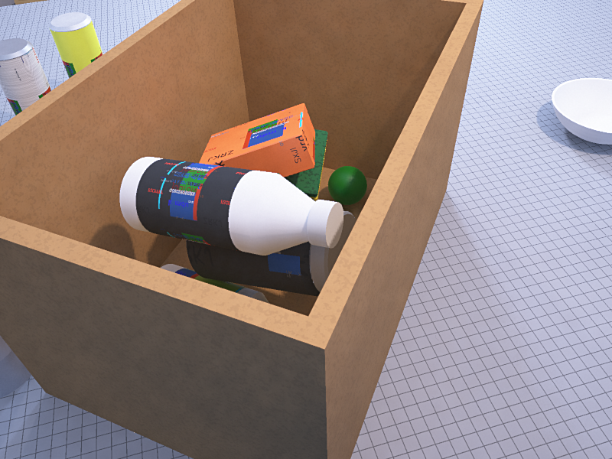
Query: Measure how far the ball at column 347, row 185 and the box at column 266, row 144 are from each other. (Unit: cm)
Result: Around 17.3 centimeters, point to point.
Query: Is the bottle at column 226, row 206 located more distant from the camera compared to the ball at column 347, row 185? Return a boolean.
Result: false
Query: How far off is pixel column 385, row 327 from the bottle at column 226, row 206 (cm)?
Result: Just about 15.1 centimeters.
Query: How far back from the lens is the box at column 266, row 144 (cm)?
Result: Looks like 41.4 centimeters.
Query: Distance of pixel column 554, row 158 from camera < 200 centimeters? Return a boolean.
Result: true
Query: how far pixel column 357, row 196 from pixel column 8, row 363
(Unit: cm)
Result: Straight line: 36.6 centimeters.
